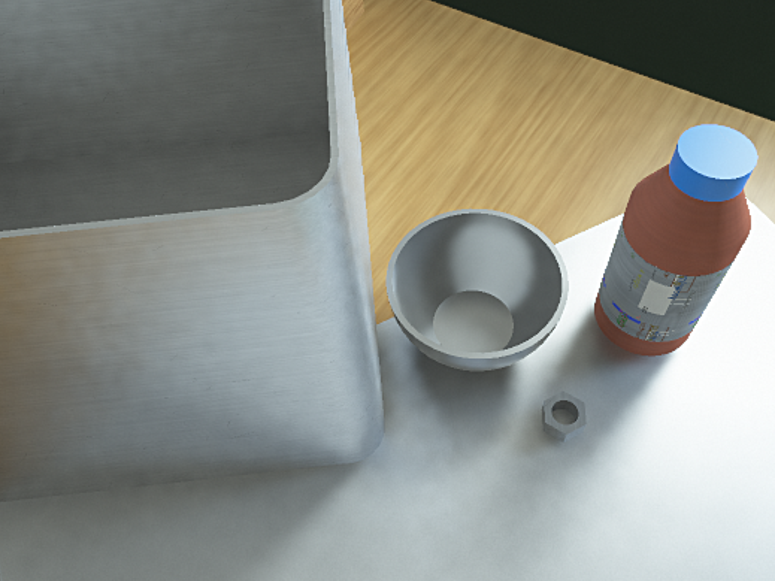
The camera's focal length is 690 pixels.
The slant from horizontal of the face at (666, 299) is 90°.
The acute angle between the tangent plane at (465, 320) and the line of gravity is 90°.
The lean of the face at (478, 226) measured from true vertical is 11°.
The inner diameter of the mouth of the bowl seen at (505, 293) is 8.1 cm.
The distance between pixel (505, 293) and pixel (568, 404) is 6.9 cm.
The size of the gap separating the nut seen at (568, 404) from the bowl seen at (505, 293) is 2.3 cm.
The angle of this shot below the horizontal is 56°.
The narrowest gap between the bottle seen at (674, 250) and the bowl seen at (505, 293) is 2.2 cm.
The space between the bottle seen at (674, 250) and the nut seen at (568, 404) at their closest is 4.3 cm.
